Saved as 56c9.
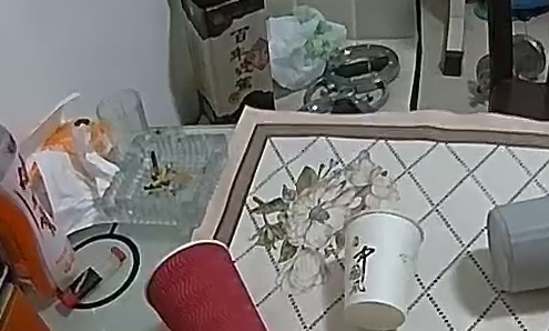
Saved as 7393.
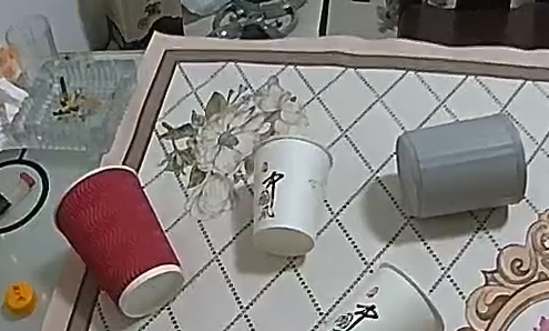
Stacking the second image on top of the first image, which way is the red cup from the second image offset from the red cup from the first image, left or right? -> left
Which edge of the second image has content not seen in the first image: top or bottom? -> bottom
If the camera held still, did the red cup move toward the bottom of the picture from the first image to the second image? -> no
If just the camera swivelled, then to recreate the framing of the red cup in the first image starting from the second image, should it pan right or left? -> left
